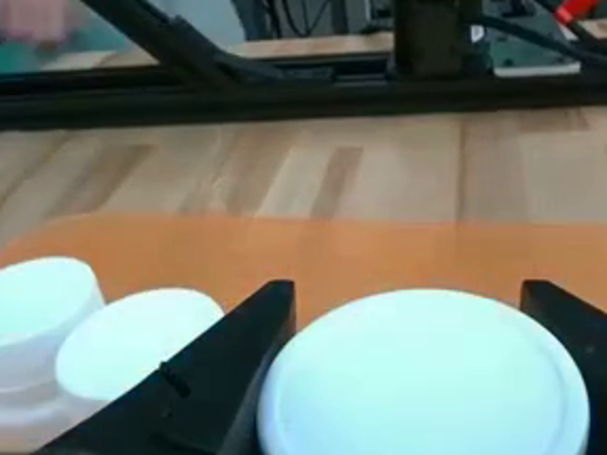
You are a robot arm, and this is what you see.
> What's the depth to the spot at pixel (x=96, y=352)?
145mm.
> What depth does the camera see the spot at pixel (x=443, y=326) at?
81mm.
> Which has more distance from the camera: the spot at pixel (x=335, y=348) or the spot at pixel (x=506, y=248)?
The spot at pixel (x=506, y=248).
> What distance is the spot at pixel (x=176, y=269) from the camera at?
305mm.
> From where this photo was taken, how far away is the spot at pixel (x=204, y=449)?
61mm.
